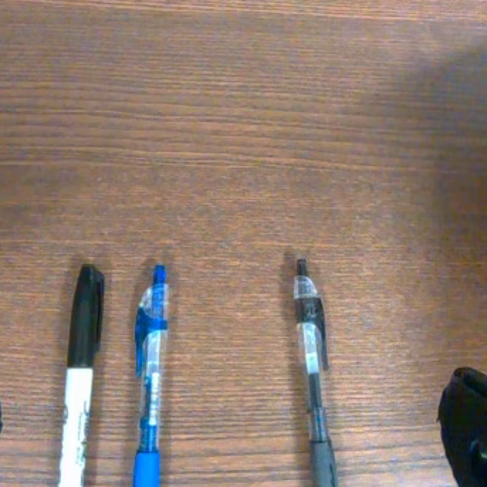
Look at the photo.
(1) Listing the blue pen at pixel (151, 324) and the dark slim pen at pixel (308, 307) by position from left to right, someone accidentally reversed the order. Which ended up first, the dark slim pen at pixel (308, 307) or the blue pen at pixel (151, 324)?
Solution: the dark slim pen
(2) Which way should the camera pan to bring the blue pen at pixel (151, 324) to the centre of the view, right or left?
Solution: left
